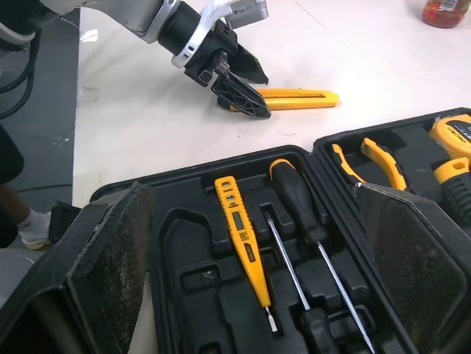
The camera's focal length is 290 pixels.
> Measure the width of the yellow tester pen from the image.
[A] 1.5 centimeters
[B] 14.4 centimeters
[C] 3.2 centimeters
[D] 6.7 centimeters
A
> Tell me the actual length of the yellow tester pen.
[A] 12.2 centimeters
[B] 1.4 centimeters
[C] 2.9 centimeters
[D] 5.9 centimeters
A
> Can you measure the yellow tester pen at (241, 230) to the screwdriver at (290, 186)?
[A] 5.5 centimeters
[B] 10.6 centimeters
A
